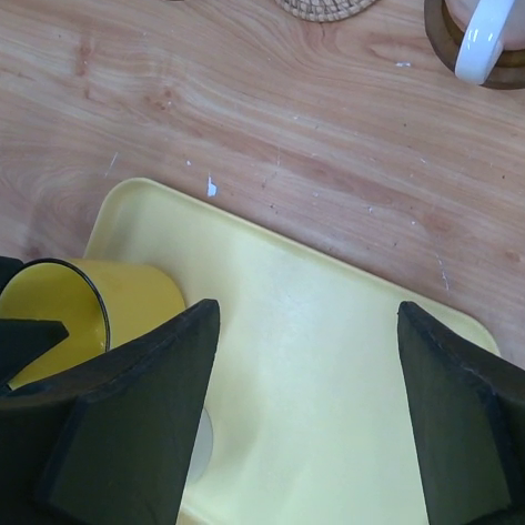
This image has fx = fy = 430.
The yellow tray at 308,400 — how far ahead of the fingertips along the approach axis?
That'd be 3.3 cm.
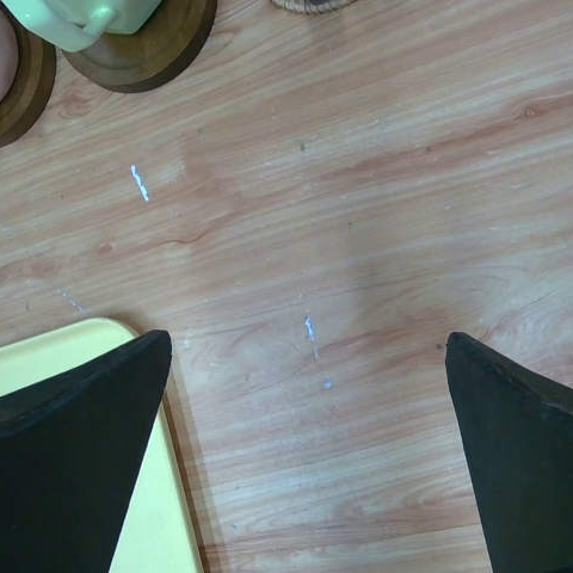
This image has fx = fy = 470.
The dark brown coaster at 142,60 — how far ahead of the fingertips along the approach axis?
That'd be 20.4 cm.
